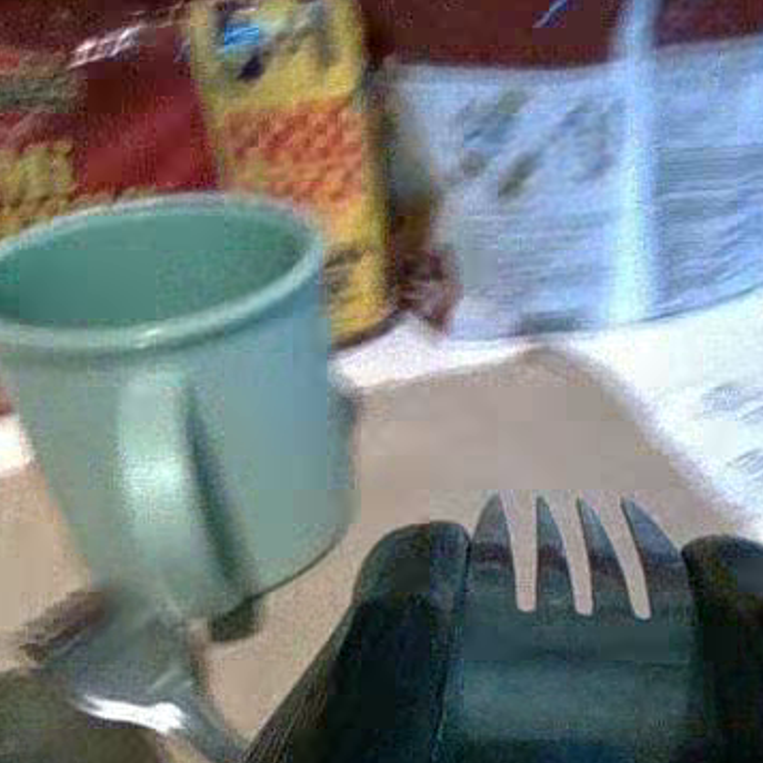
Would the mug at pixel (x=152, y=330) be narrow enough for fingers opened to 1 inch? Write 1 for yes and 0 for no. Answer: 0
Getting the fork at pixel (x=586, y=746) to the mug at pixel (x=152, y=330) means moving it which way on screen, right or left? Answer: left
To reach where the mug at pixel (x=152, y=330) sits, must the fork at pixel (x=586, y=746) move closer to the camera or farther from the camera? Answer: farther
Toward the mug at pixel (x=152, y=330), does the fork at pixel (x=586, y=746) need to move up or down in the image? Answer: up
